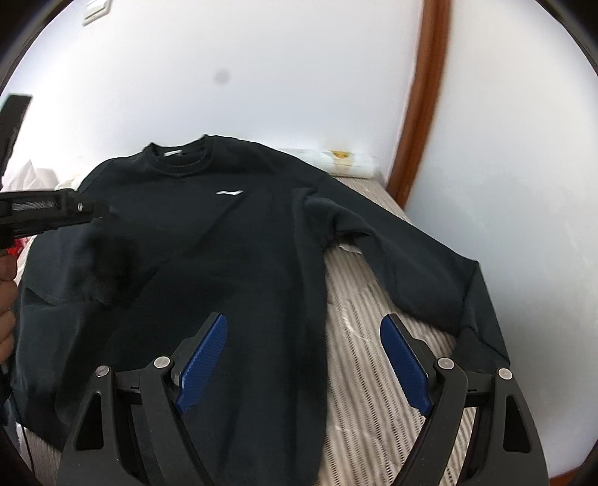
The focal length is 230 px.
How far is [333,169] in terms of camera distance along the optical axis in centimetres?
46.8

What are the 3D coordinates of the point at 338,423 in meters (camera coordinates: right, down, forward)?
(0.028, 0.130, 0.139)

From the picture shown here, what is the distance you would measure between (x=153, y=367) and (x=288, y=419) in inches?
4.79

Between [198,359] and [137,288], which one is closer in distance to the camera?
[198,359]

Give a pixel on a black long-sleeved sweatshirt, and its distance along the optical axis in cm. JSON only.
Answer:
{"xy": [224, 232], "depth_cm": 28.9}

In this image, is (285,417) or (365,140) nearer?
(285,417)

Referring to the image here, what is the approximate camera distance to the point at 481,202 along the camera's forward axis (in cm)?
31.8

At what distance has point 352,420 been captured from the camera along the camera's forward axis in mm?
140

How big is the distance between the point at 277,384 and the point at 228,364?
0.144 feet

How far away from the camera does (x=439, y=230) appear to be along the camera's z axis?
1.457ft

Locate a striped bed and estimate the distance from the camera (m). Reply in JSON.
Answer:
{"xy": [358, 299], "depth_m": 0.248}

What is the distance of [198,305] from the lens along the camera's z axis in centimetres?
20.6

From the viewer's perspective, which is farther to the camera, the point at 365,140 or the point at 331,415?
the point at 365,140

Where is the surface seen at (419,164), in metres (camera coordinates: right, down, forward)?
(0.284, -0.213, 0.476)

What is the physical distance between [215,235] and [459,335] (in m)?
0.320

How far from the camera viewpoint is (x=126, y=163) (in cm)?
36.0

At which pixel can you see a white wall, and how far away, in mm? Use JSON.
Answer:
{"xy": [261, 74], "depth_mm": 351}

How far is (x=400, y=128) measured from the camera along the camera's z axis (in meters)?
0.460

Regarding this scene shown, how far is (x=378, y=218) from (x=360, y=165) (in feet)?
0.667

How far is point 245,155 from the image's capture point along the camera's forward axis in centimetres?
39.9
